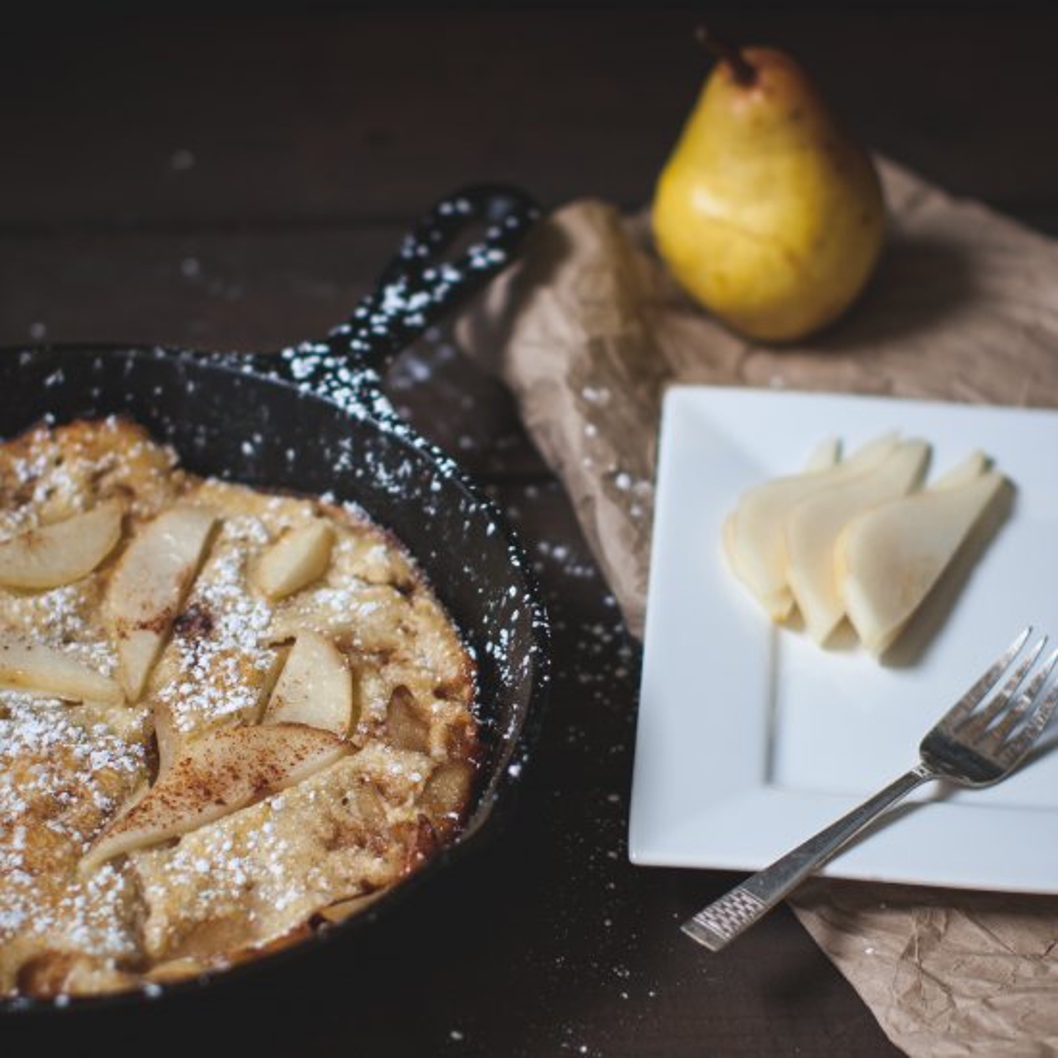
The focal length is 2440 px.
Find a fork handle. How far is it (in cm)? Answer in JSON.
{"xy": [793, 868], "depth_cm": 65.2}
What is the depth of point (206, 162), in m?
0.960
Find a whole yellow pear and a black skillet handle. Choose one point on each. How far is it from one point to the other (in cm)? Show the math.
Whole yellow pear: pixel (768, 202), depth: about 82.5 cm
Black skillet handle: pixel (420, 285), depth: about 80.1 cm
Gap across the image: about 12.1 cm
Depth gap = 82.5 - 80.1 = 2.4 cm
Total distance = sqrt(gap across the image^2 + depth gap^2) = sqrt(12.1^2 + 2.4^2) = 12.3 cm
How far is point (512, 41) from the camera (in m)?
1.032
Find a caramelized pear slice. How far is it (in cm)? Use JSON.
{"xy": [218, 783], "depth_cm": 66.2}
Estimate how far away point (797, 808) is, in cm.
67.5
